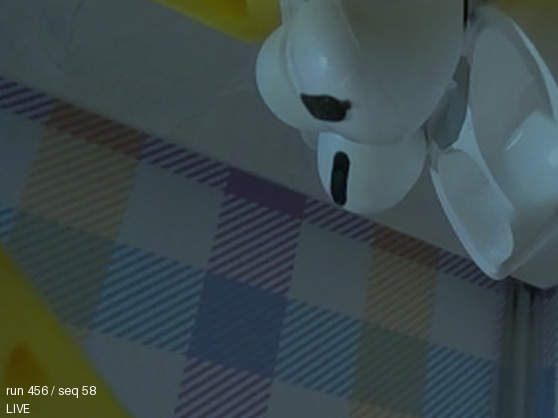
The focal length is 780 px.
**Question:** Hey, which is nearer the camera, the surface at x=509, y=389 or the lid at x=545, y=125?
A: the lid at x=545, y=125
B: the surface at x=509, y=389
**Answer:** A

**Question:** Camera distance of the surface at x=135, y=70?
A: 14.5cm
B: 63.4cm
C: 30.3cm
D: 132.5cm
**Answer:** B

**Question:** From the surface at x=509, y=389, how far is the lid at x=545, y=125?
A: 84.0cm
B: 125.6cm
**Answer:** A

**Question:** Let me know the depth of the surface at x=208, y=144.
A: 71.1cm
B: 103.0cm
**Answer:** A

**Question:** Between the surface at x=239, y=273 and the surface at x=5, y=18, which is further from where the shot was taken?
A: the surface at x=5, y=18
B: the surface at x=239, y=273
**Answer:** B

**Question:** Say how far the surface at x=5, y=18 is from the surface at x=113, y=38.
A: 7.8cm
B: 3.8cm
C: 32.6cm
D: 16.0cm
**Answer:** A

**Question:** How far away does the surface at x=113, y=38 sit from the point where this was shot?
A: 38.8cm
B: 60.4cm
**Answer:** B

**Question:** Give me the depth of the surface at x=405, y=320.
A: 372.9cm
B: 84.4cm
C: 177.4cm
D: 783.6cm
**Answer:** B

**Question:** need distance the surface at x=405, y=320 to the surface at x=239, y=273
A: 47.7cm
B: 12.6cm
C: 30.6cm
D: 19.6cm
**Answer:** D

